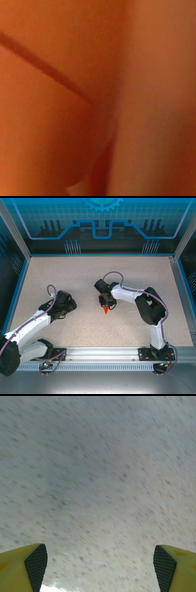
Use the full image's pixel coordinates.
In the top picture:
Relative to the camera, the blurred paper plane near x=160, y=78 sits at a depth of 3.3 in.
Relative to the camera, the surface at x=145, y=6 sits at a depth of 3.1 in.
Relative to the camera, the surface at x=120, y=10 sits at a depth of 3.2 in.
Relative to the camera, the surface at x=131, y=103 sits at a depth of 3.3 in.
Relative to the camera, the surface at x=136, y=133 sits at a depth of 3.4 in.
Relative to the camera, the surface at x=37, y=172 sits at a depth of 3.5 in.
